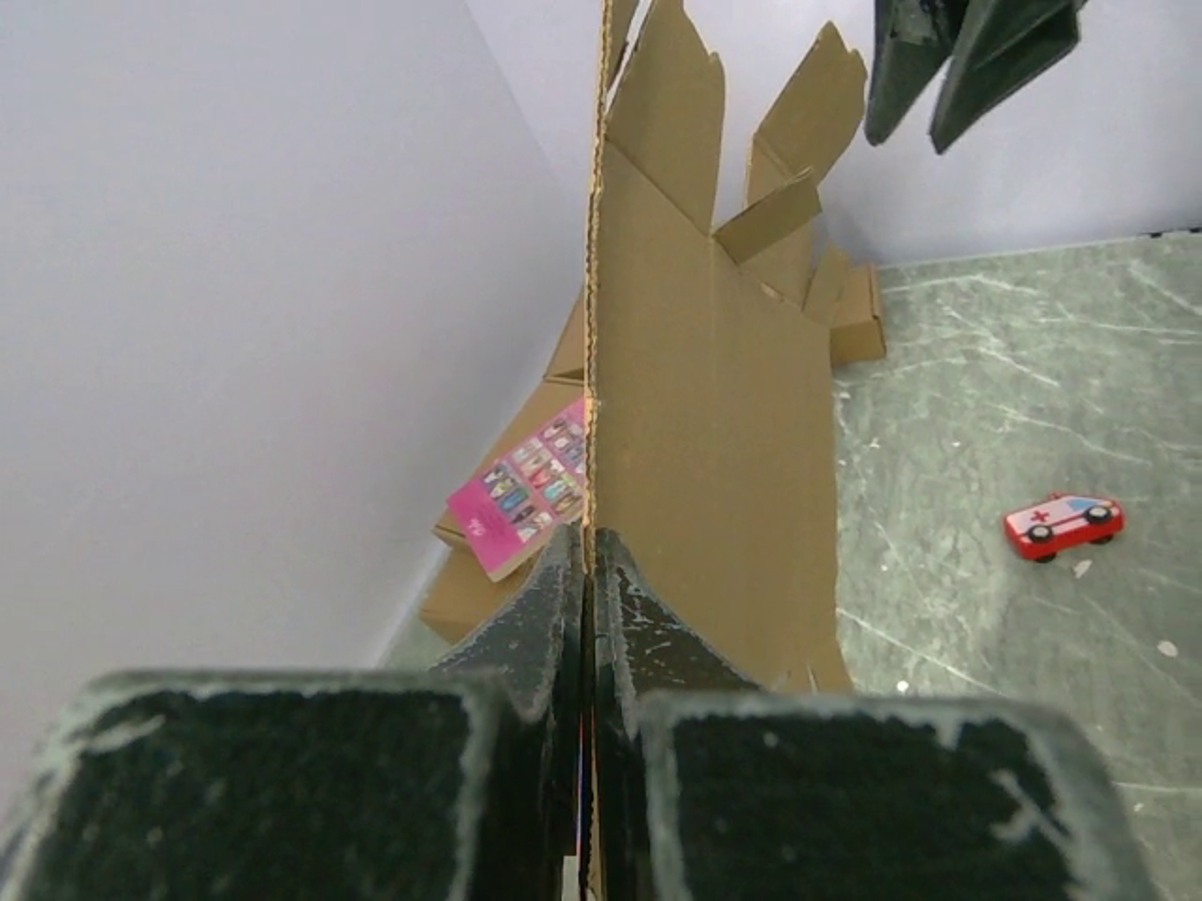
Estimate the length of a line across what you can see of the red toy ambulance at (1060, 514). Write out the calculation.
Actual size ≈ 4.0 cm
Edges: (1055, 495), (1071, 547)
Size in pixels = sqrt((1071 - 1055)^2 + (547 - 495)^2) = 54 px
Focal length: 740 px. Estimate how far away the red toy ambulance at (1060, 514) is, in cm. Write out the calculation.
Distance = focal length * actual size / size in pixels = 740 * 4.0 / 54 = 54.8 cm
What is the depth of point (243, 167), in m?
0.618
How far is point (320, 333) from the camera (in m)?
0.686
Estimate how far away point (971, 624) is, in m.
0.517
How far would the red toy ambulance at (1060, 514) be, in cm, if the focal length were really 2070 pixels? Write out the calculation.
Distance = focal length * actual size / size in pixels = 2070 * 4.0 / 54 = 153.3 cm
